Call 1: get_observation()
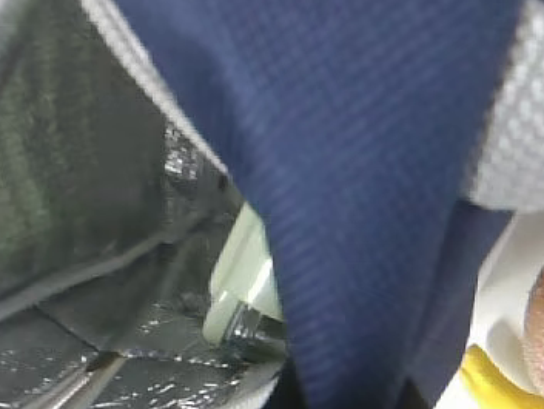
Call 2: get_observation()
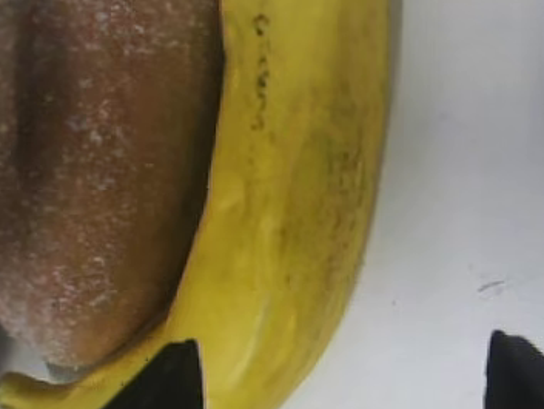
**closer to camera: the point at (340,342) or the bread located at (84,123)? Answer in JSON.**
{"result": "bread located at (84,123)"}

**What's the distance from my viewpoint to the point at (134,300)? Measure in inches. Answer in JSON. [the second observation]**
{"result_in": 7.1}

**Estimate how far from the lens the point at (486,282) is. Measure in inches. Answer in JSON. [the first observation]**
{"result_in": 10.9}

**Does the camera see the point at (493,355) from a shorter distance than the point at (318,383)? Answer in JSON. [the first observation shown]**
{"result": false}

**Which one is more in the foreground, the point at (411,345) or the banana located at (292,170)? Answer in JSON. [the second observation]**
{"result": "banana located at (292,170)"}

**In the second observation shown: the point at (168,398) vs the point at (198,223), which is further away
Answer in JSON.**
{"result": "point at (198,223)"}

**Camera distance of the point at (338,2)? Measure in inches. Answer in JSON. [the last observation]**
{"result_in": 6.4}

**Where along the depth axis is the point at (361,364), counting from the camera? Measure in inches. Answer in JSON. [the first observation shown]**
{"result_in": 3.7}

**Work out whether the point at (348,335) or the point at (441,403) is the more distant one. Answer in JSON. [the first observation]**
{"result": "point at (441,403)"}

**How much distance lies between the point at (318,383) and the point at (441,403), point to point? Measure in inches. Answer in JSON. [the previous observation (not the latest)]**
{"result_in": 8.5}

